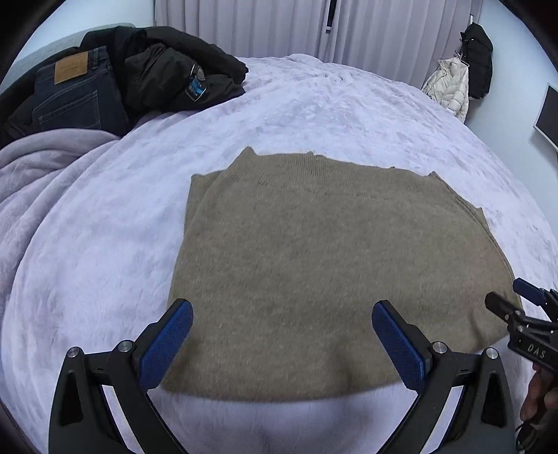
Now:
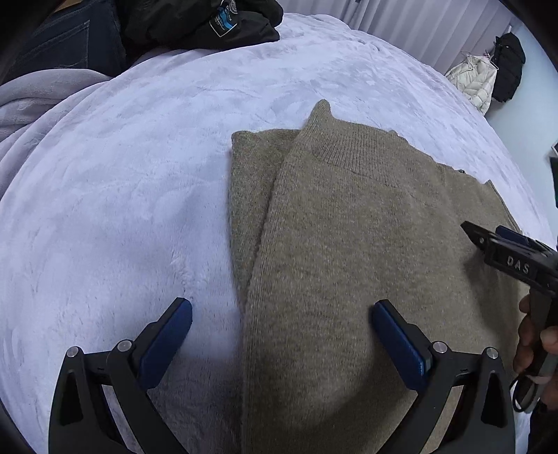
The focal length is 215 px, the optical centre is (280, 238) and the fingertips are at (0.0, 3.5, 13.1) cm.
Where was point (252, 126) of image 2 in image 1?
[208, 169]
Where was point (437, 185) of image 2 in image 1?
[358, 182]
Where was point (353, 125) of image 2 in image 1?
[271, 156]
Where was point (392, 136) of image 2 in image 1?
[306, 156]
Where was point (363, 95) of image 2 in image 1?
[297, 130]
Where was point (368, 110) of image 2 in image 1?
[298, 140]
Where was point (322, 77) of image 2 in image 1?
[266, 123]
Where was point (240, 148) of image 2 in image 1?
[193, 185]
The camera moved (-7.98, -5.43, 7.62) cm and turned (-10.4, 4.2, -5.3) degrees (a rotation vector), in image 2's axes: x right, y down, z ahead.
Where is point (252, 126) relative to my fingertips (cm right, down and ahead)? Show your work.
Same point in image 1: (208, 169)
Lens distortion: too large to triangulate
Depth by eye ~ 15.8 cm
Right of the camera ~ -2.3 cm
Down from the camera ~ -9.2 cm
From the fingertips = (right, down, depth) - fingertips = (-2.3, -9.2, 15.8) - (0.0, 3.5, 13.1) = (-2.3, -12.7, 2.7) cm
Between the fingers? no
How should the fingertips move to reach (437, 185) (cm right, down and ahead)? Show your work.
Same point in image 1: (358, 182)
Lens distortion: too large to triangulate
Depth by eye ~ 15.8 cm
Right of the camera ~ 14.7 cm
Down from the camera ~ -5.0 cm
From the fingertips = (right, down, depth) - fingertips = (14.7, -5.0, 15.8) - (0.0, 3.5, 13.1) = (14.7, -8.5, 2.7) cm
Between the fingers? no
